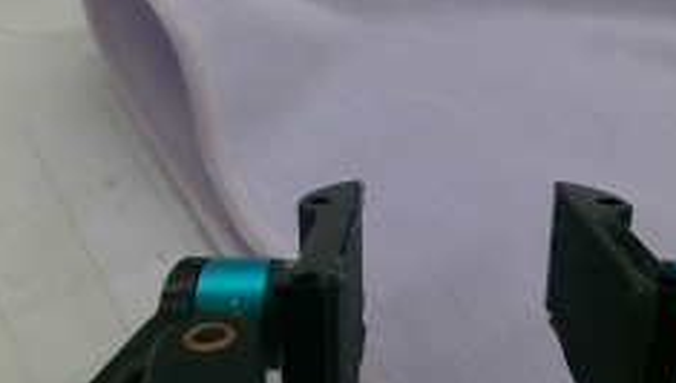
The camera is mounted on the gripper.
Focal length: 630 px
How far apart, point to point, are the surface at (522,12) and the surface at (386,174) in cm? Around 9.3 cm
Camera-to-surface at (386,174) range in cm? Around 17.1 cm
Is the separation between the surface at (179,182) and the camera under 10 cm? No
